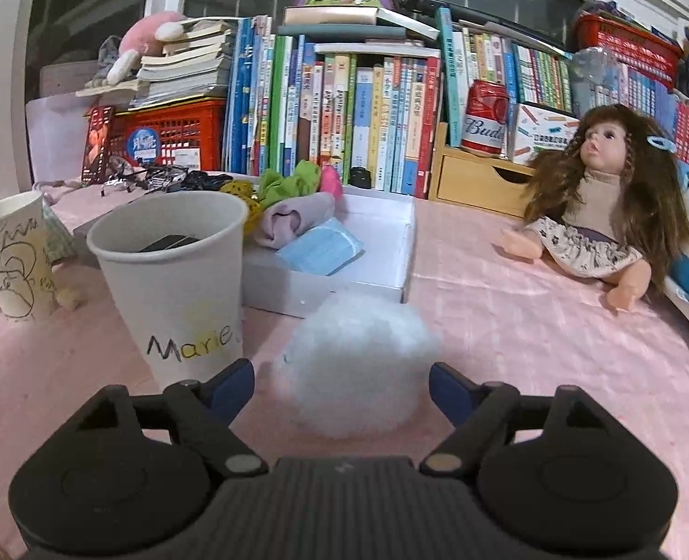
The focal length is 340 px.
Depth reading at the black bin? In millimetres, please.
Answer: There isn't a black bin in this view.
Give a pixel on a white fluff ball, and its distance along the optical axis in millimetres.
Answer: (x=358, y=362), 140 millimeters
